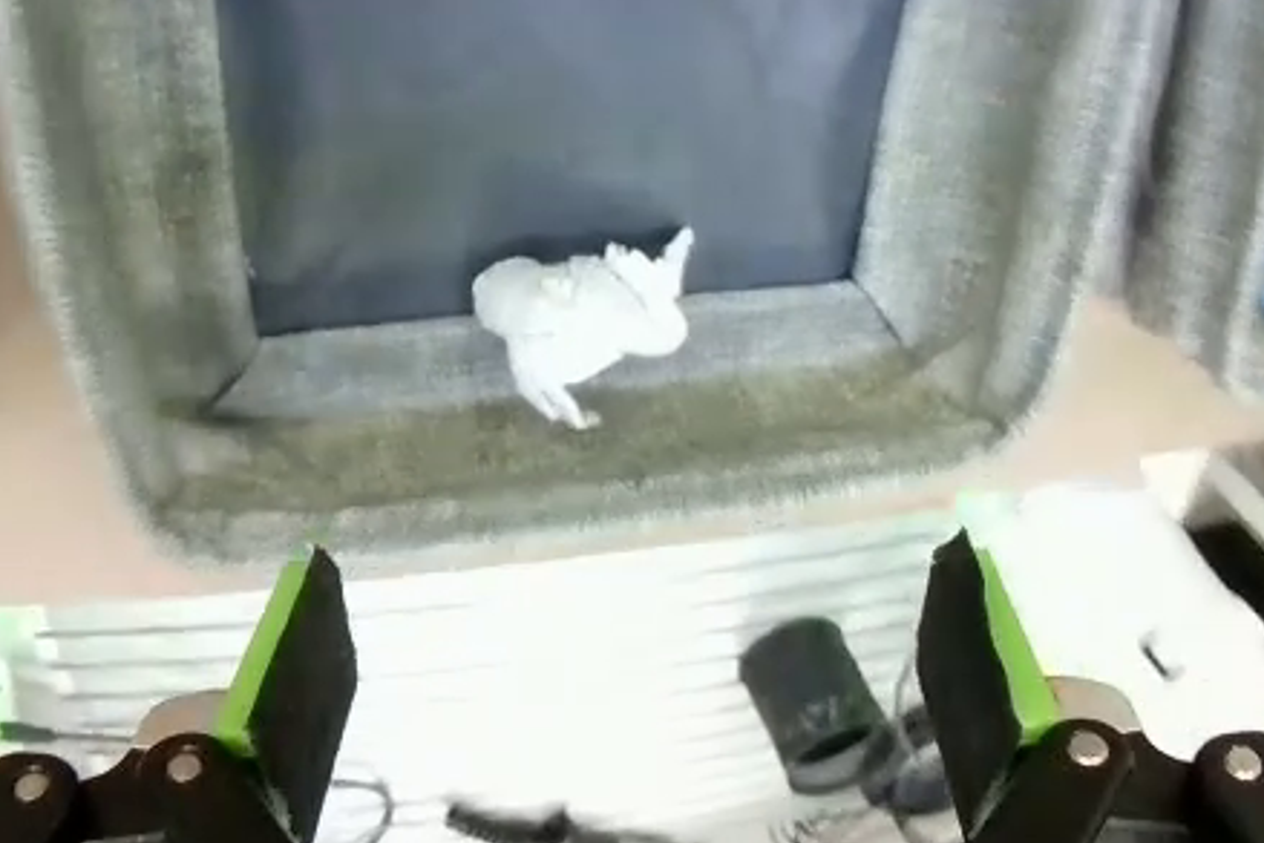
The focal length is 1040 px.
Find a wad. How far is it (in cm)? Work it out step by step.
Location: (583, 320)
Edge pixels: (504, 351), (685, 320)
Size in the image = √((685 − 504)² + (351 − 320)²) = 184 px
Actual size ≈ 5.6 cm
Distance from the camera = focal length × actual size / size in the image = 1040 × 5.6 / 184 = 31.7 cm
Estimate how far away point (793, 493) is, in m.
0.313
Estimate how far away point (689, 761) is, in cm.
75.4
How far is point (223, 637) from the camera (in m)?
0.579
